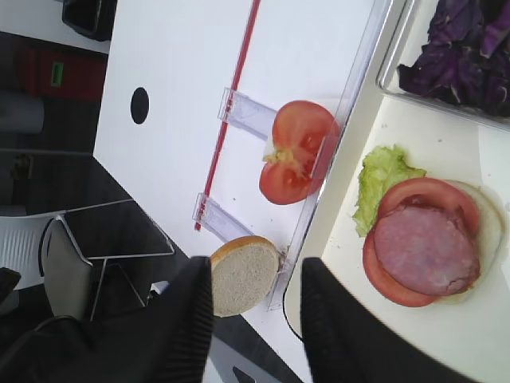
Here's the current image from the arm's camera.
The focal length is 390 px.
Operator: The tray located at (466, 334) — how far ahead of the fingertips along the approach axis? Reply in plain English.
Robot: Around 11.7 cm to go.
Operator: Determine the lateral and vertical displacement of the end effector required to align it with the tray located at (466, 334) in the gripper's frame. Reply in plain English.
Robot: Jog 14.8 cm to the right and 12.9 cm down.
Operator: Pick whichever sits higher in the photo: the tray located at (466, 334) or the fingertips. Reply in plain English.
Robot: In the photo, the fingertips appear higher than the tray located at (466, 334).
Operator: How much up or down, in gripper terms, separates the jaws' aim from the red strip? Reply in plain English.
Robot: 6.6 cm up.
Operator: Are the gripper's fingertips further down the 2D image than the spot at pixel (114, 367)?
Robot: No.
